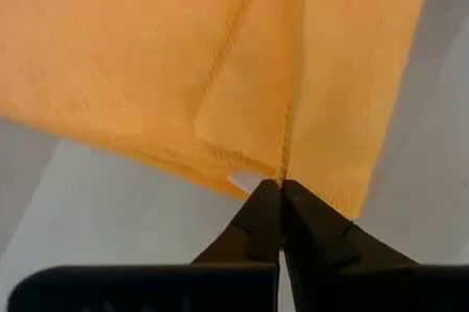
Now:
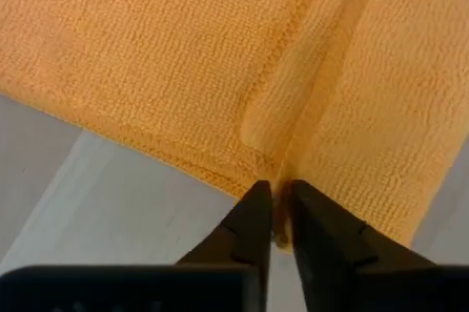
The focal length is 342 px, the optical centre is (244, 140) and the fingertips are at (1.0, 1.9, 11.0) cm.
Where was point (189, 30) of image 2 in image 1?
[143, 47]
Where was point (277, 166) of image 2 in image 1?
[233, 155]
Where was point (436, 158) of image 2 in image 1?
[370, 136]
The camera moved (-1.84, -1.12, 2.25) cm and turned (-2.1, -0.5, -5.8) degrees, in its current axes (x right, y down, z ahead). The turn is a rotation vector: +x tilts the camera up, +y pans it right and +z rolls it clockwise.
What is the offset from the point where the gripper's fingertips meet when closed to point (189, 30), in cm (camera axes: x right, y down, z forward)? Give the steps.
Match in image 1: (143, 47)
Lens distortion: small
Without the rotation = (143, 47) rotated by (2.1, 0.5, 5.8) degrees = (156, 24)
Parallax in x = 156 - 189 = -33 px
Pixels from centre = 156 - 244 = -88 px
Depth = (focal length × move right - pixels from centre × move ahead) / parallax = (342 × (-1.84) - (-88) × 2.25) / (-33) = (-629.28 - (-198)) / (-33) = -431.28 / (-33) = 13.1 cm
Right of the camera = (x - centre x) × depth / focal length = (189 - 244) × 13.1 / 342 = -2.1 cm
Down from the camera = (y - centre y) × depth / focal length = (30 - 140) × 13.1 / 342 = -4.2 cm
From the fingertips = (right, down, depth) - fingertips = (-2.1, -4.2, 13.1) - (1.0, 1.9, 11.0) = (-3.1, -6.1, 2.1) cm
Would closing now pinch that exact spot? no
